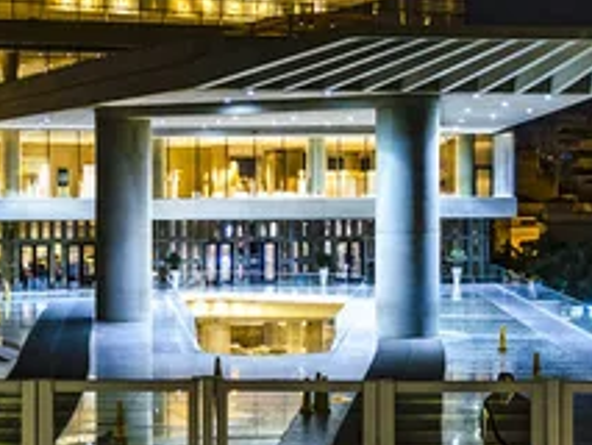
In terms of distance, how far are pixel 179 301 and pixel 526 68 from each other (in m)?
16.5

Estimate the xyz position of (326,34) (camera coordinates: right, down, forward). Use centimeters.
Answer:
(67, -411, 2745)

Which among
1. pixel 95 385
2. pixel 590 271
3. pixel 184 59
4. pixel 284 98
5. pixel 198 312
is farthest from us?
pixel 590 271

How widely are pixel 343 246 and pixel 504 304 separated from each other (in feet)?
43.5

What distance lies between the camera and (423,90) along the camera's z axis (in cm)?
3282

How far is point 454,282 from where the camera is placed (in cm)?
5088

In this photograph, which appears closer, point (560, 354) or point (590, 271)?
point (560, 354)

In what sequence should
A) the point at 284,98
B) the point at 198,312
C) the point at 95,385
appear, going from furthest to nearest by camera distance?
the point at 198,312, the point at 284,98, the point at 95,385

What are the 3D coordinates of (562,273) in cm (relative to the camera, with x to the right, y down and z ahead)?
(1208, 230, 5798)

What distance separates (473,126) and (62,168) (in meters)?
17.7

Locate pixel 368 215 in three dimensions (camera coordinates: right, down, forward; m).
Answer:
(3.05, -0.32, 53.81)

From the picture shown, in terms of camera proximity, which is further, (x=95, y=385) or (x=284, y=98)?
(x=284, y=98)

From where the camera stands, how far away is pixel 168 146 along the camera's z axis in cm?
5678

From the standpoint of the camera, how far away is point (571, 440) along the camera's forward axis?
9.14m

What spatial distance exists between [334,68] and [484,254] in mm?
26098

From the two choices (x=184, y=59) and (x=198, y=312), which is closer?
(x=184, y=59)

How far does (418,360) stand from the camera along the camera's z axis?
98.7ft

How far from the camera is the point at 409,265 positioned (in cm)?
3318

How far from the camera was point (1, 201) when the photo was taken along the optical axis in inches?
1977

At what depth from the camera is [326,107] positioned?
115 ft

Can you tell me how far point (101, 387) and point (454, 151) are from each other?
4962cm

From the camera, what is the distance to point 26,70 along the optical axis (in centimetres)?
5309

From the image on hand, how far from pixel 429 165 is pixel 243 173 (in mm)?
24933
